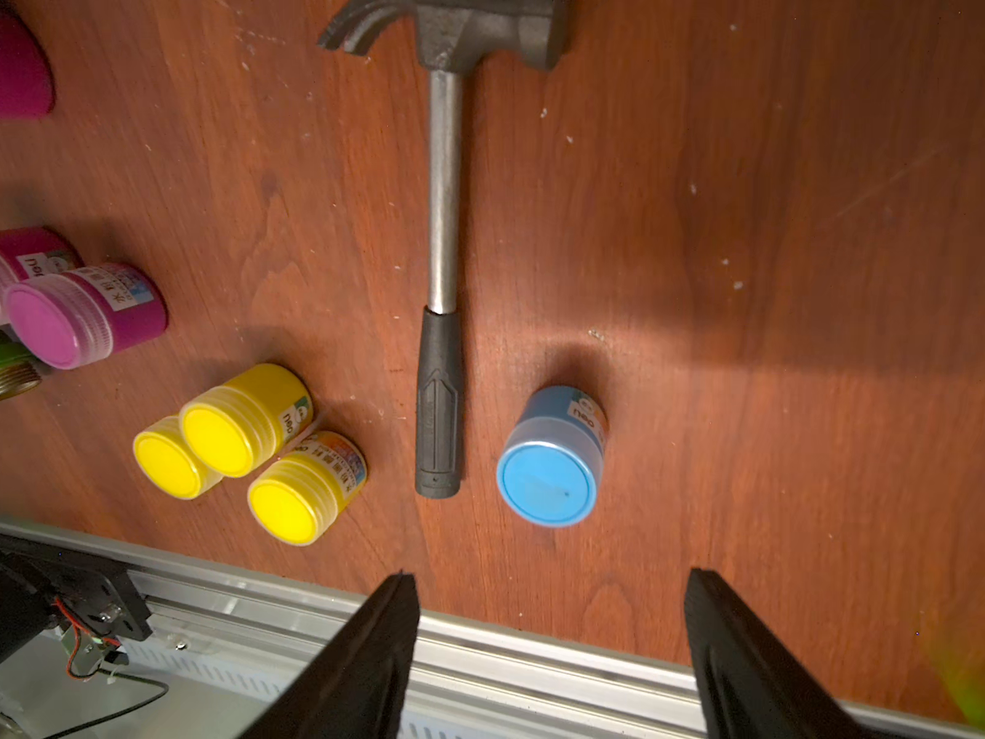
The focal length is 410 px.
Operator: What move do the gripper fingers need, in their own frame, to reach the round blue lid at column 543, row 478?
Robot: left 4 mm, up 0 mm, forward 38 mm
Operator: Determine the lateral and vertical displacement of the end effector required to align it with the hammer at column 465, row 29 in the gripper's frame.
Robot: left 22 mm, up 110 mm
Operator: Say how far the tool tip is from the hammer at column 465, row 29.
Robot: 127 mm
